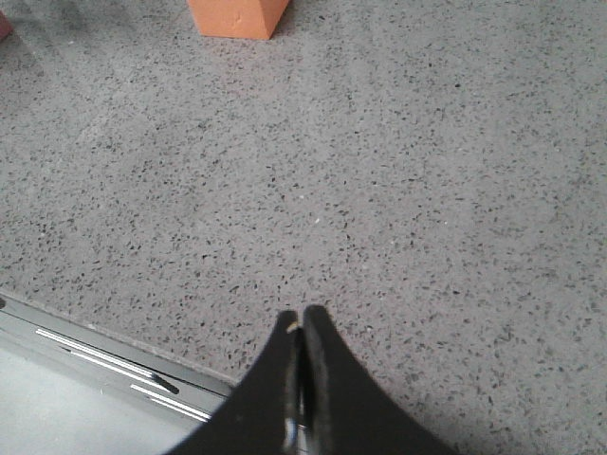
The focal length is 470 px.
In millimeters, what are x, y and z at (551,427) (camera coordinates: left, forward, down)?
(-99, 186, 83)

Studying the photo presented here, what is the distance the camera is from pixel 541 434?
0.185m

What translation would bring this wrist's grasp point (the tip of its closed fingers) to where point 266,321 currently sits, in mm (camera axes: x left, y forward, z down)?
(19, 112, 20)

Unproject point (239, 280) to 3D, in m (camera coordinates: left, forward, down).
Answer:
(0.032, 0.245, 0.033)

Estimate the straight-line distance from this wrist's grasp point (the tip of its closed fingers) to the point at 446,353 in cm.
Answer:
11.4

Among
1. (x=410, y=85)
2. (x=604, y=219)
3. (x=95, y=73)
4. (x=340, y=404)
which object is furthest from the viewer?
(x=95, y=73)

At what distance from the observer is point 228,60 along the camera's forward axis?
1.157 ft

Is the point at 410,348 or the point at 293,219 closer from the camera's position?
the point at 410,348

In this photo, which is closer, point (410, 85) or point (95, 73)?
point (410, 85)

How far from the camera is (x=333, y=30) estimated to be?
354 mm

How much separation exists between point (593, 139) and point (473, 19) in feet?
0.423

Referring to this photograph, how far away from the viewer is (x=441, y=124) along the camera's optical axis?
0.934 ft

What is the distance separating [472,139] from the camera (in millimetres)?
274

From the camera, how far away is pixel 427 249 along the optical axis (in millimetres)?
238

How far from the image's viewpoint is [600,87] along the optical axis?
283 mm

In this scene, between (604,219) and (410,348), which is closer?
(410,348)

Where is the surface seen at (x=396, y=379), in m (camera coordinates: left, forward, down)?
(-0.042, 0.205, 0.071)

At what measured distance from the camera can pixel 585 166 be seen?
0.828 feet

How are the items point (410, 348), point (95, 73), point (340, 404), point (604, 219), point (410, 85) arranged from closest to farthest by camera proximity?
point (340, 404), point (410, 348), point (604, 219), point (410, 85), point (95, 73)

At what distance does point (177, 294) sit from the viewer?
24.5 cm

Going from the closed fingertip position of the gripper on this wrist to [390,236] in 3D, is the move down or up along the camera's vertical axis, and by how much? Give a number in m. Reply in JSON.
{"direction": "up", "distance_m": 0.021}

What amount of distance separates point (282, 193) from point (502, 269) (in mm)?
124

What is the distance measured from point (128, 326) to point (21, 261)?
0.286 ft

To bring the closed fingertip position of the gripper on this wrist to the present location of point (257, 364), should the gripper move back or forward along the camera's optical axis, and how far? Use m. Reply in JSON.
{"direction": "back", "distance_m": 0.030}

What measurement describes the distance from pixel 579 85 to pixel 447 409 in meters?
0.213

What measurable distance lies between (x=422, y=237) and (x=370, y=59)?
14.9 cm

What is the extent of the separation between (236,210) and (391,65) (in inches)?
5.90
